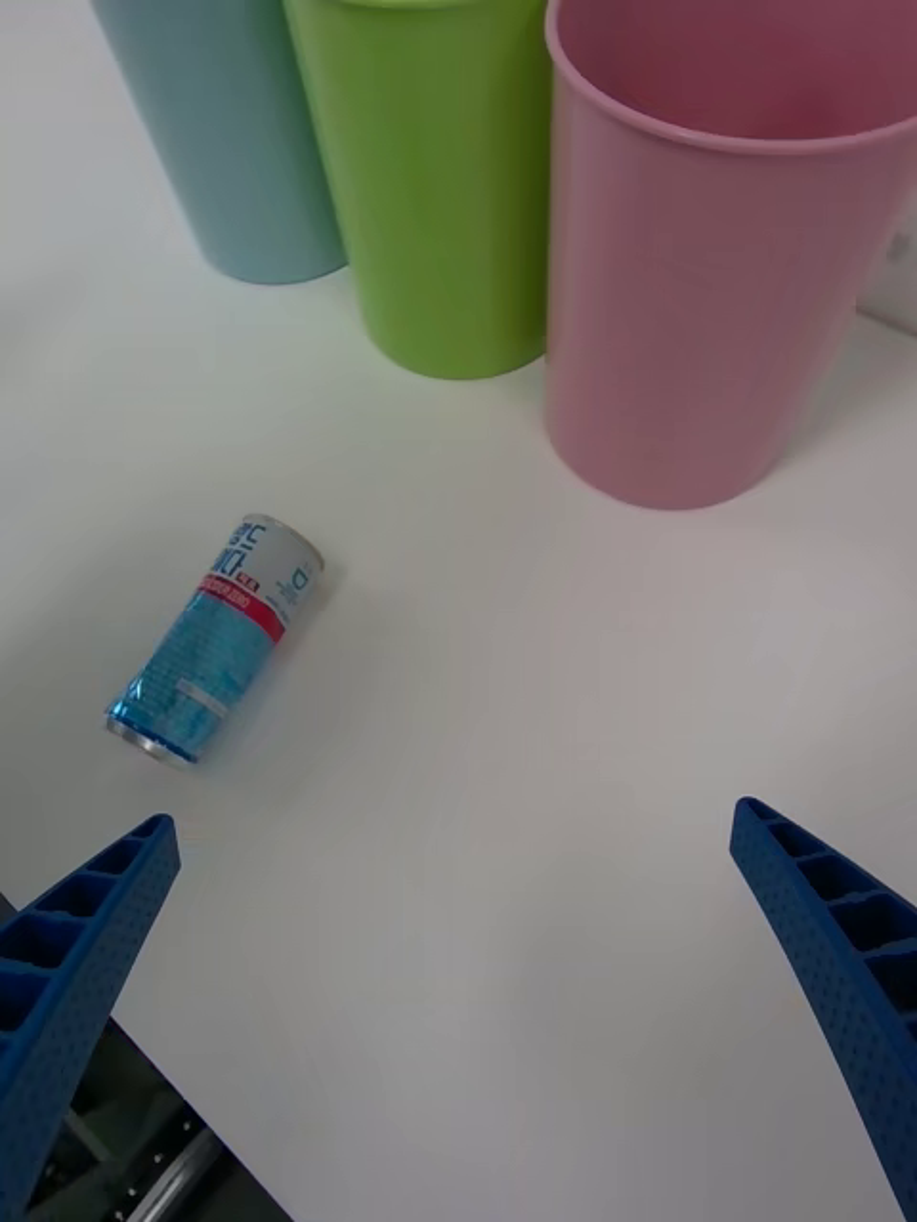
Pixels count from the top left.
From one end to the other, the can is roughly 131 mm.
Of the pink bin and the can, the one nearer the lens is the pink bin.
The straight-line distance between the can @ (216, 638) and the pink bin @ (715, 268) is 275 mm.
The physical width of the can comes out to 51 mm.
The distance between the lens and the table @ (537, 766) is 377 mm.
